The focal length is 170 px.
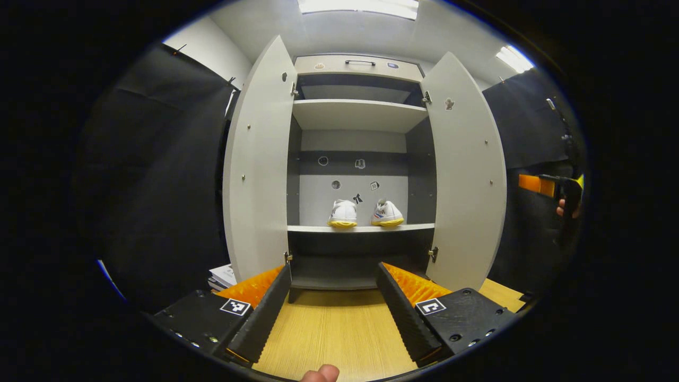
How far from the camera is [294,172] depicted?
609 mm

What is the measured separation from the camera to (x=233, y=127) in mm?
205

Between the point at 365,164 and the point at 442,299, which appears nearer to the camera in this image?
the point at 442,299

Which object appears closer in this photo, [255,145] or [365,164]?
[255,145]

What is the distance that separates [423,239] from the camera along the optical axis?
0.53 m

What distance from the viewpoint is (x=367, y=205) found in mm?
729

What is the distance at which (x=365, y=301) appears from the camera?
1.607 feet

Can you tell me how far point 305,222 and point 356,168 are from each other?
0.34 m

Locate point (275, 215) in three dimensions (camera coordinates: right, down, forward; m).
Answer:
(-0.151, 0.059, 0.386)

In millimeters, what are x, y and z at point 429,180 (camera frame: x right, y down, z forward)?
(315, -55, 523)

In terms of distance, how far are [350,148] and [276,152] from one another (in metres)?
0.40

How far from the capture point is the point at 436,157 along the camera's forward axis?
0.47m

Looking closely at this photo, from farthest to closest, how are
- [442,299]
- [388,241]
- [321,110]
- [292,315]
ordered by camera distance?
[388,241] → [321,110] → [292,315] → [442,299]

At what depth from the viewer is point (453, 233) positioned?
369mm

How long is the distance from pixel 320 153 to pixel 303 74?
1.281ft

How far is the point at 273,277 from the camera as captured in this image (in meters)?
0.12

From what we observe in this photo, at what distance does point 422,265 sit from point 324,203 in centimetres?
48.3
